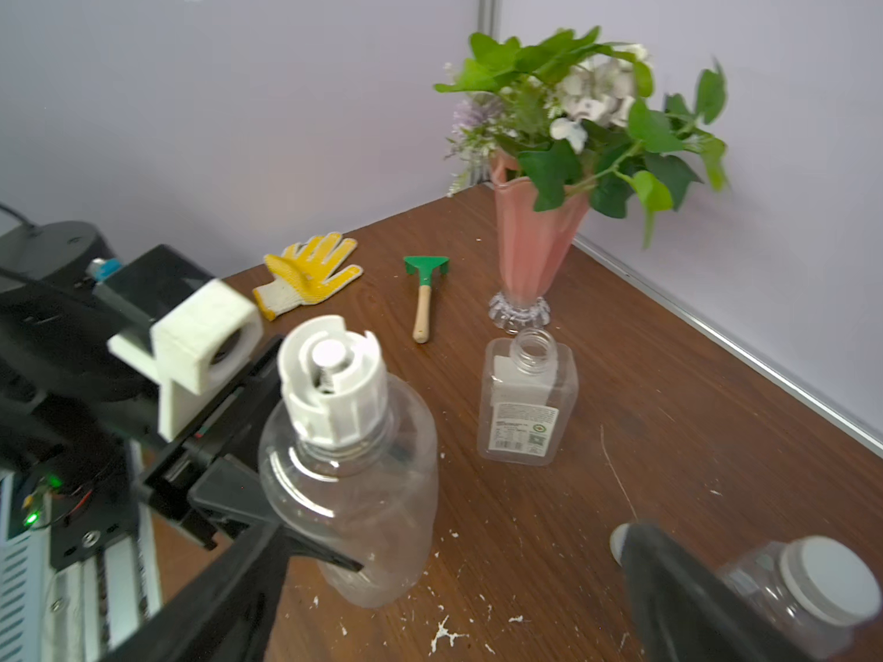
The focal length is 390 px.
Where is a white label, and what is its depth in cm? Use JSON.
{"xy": [523, 423], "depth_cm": 38.7}
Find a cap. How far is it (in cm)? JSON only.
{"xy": [830, 581], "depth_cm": 22.8}
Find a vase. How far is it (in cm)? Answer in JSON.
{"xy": [535, 234], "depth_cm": 45.6}
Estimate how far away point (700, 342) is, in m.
0.57
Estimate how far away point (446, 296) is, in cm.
63.6
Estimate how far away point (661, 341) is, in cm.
57.4
